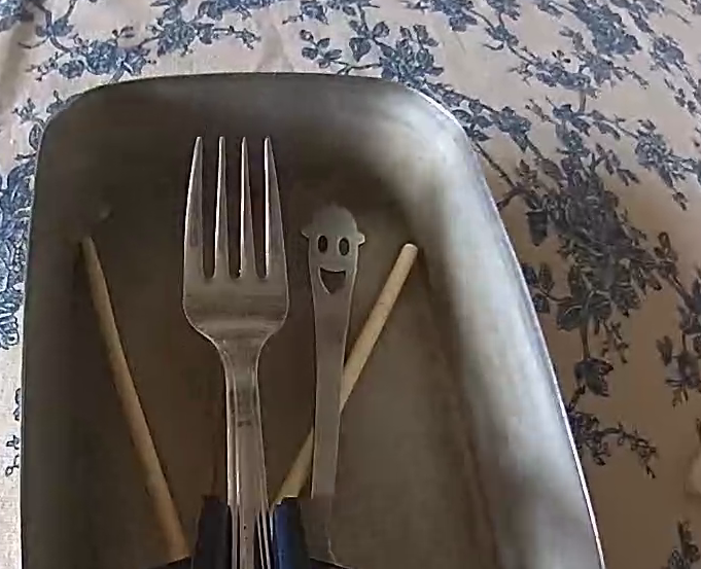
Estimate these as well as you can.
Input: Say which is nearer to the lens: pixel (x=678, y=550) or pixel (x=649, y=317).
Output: Pixel (x=678, y=550)
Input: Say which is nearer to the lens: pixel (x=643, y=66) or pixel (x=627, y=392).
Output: Pixel (x=627, y=392)
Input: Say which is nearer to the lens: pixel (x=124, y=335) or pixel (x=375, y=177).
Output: Pixel (x=124, y=335)
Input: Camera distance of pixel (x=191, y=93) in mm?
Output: 180 mm
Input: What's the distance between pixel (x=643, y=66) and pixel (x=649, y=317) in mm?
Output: 201 mm
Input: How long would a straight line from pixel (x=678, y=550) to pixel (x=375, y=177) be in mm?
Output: 170 mm
